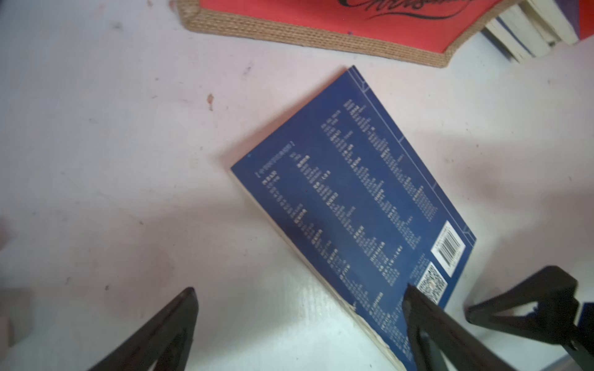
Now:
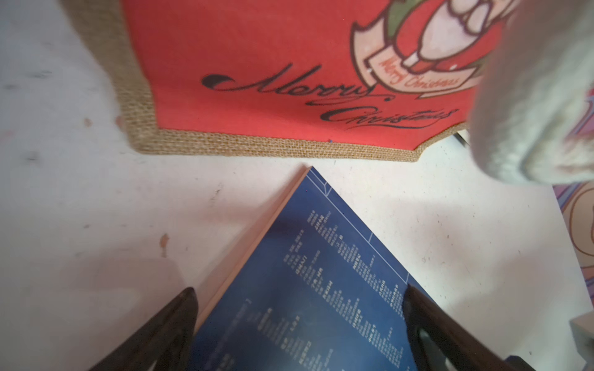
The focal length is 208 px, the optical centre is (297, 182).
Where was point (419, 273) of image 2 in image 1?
[441, 171]
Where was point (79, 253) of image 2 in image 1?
[154, 96]
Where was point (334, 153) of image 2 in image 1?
[354, 46]
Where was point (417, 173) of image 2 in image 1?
[446, 79]
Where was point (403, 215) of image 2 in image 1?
[427, 116]
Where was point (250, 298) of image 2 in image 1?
[278, 146]
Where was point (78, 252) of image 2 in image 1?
[153, 95]
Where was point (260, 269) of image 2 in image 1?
[285, 127]
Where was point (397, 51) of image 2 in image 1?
out of view
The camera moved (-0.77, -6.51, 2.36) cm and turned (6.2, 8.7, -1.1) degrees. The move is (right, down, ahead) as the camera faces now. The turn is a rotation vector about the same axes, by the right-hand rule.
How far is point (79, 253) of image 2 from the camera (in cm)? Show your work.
Same point in image 1: (154, 96)
Lens distortion: small
With the camera's turn undone = (154, 96) rotated by (-6.2, -8.7, 1.1) degrees = (111, 109)
Parallax in y = 109 − 253 = -144 px
Pixels from centre = 109 − 182 = -73 px
Depth = (focal length × move down − pixels from centre × move ahead) ÷ parallax = (208 × (-6.51) − (-73) × 2.36) ÷ (-144) = (-1354.08 − (-172.28)) ÷ (-144) = -1181.8 ÷ (-144) = 8.2 cm
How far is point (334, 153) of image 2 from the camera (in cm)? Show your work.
Same point in image 1: (354, 46)
Lens distortion: small, but non-square pixels can throw off triangulation
Estimated depth ≈ 16.8 cm
